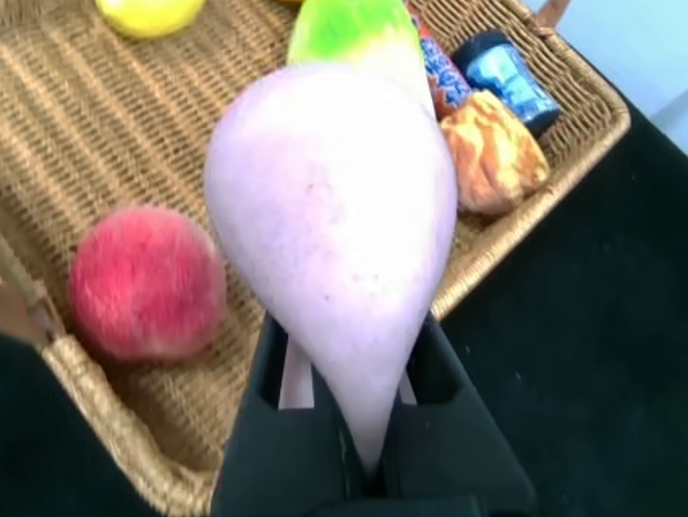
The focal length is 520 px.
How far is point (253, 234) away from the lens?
7.9 cm

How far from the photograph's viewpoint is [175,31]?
33.2cm

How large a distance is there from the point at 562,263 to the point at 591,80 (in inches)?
5.31

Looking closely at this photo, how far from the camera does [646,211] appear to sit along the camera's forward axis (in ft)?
1.464

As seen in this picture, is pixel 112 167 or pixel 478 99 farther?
pixel 478 99

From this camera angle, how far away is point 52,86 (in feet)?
0.909

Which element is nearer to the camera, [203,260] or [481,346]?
[203,260]

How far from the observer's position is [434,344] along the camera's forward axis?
91mm

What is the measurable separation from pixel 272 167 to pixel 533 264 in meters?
0.329

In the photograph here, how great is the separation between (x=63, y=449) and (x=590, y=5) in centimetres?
52.1

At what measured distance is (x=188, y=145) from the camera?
0.303 metres

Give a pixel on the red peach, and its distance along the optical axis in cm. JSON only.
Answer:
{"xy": [148, 284], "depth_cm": 19.2}

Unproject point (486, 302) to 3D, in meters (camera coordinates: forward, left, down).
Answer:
(0.344, -0.090, 0.028)

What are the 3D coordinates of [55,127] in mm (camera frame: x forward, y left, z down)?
(269, 156, -71)

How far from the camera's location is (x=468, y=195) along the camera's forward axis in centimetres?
32.7

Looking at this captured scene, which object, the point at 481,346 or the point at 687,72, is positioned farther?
the point at 687,72

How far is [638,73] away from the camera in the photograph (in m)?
0.489

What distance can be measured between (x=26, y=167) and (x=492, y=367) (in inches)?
11.11
